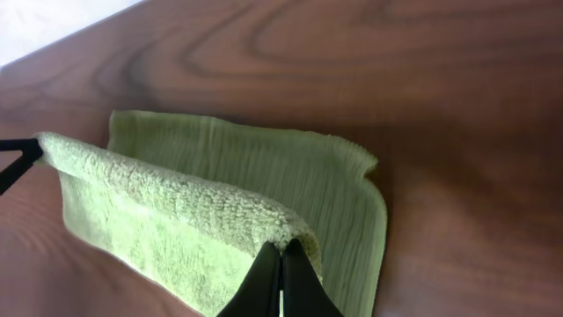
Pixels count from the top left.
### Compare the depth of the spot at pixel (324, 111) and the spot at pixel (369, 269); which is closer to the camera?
The spot at pixel (369, 269)

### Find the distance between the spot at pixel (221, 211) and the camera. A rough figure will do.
~124 mm

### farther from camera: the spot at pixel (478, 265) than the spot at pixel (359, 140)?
No

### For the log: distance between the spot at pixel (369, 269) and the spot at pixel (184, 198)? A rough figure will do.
~110 mm

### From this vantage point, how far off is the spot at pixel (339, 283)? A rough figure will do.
~169 mm

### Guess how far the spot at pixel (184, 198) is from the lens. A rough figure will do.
~142 mm

